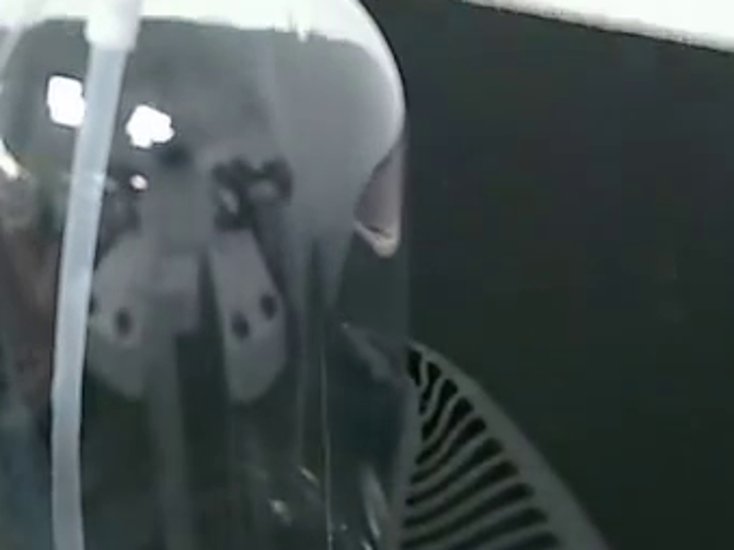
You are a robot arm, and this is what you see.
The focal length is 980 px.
less depth (the surface at <598, 68> vs the surface at <722, 345>) - The surface at <722, 345>
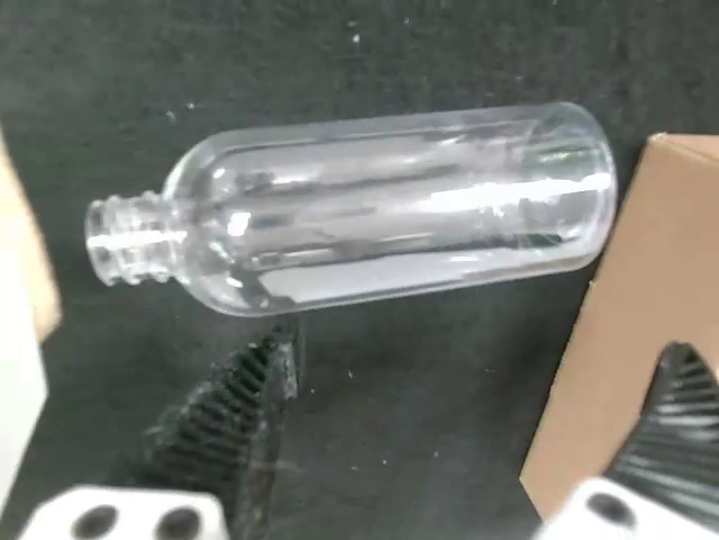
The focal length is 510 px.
less depth (the surface at <20, 54> vs the surface at <472, 290>) - The surface at <20, 54>
